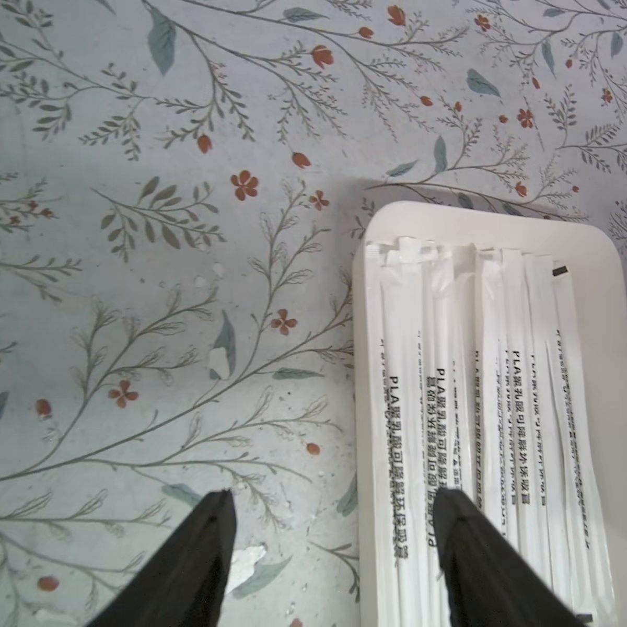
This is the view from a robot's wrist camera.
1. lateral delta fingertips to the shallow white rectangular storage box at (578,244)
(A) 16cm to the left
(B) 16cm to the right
(B)
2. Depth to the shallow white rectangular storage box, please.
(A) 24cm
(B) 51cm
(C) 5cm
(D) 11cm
(A)
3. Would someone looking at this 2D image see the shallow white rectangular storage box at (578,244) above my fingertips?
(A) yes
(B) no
(A)
